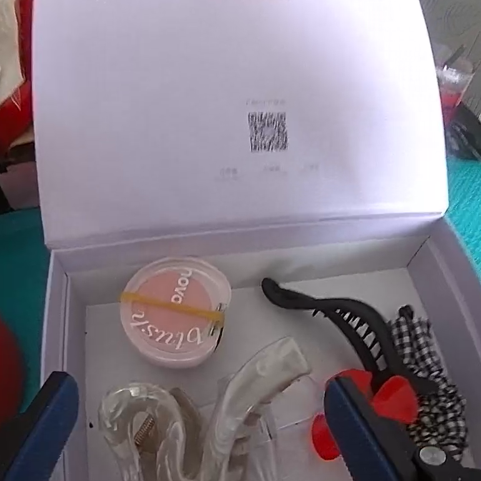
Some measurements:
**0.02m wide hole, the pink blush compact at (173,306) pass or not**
No

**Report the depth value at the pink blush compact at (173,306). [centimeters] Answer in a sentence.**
Seen from the camera, the pink blush compact at (173,306) lies at a depth of 17.6cm.

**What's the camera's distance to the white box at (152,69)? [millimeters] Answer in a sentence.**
The range from the camera to the white box at (152,69) is 162mm.

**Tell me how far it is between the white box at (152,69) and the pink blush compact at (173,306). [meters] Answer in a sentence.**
The 3D distance between the white box at (152,69) and the pink blush compact at (173,306) comes to 0.113m.

